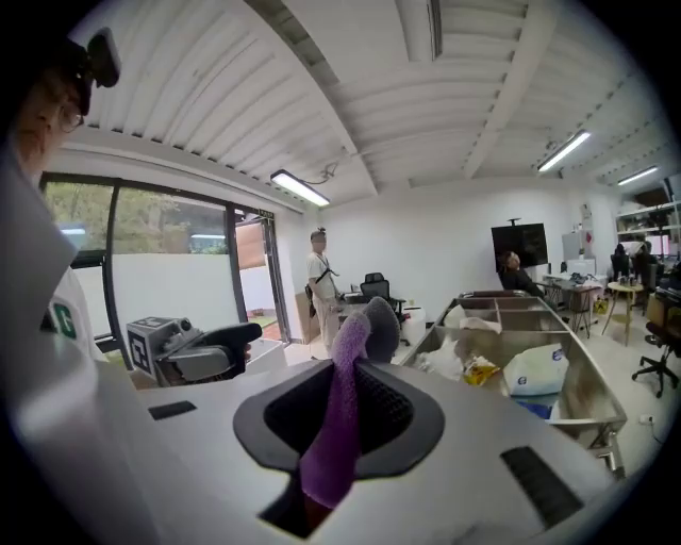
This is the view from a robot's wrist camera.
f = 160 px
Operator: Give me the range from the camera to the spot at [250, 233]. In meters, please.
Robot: 2.734 m or so.
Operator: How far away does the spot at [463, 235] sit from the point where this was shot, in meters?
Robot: It's about 2.521 m away.
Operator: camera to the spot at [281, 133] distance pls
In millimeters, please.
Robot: 1378 mm, roughly.
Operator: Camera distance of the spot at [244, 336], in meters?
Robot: About 0.203 m from the camera.
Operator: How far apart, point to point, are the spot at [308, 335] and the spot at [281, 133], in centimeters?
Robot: The distance is about 323.8 cm.
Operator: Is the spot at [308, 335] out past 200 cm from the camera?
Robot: Yes
